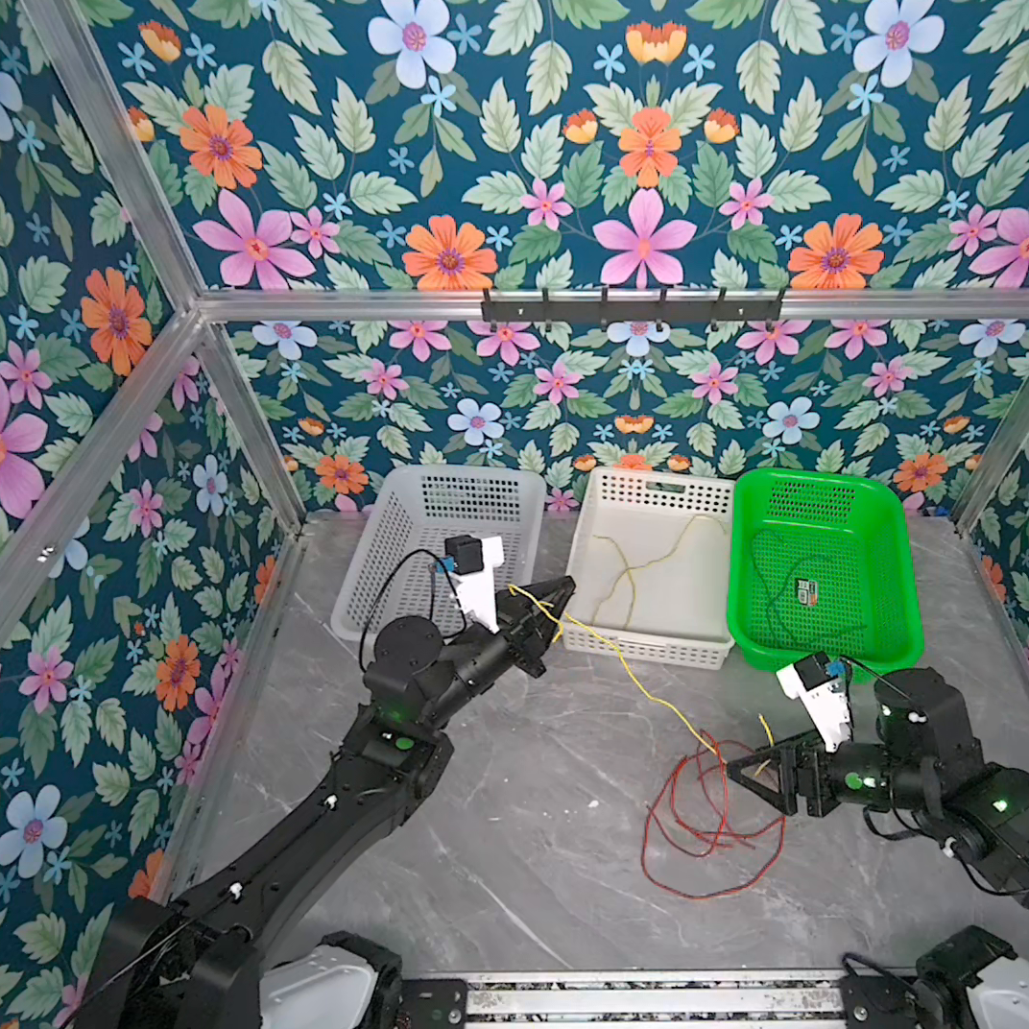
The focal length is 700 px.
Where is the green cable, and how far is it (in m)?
(771, 604), 1.094 m
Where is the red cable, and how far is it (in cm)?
(665, 789), 91.4 cm
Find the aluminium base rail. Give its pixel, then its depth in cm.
(624, 1019), 76.0 cm
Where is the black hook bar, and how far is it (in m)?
(544, 309), 0.931 m
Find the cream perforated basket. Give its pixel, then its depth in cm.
(651, 562), 115.3 cm
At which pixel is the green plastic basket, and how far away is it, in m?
(826, 563), 1.153 m
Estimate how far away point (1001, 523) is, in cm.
117.4
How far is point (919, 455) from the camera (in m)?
1.172
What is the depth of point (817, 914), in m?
0.820
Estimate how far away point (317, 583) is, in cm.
114.0
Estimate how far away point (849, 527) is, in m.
1.185
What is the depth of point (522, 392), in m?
1.073
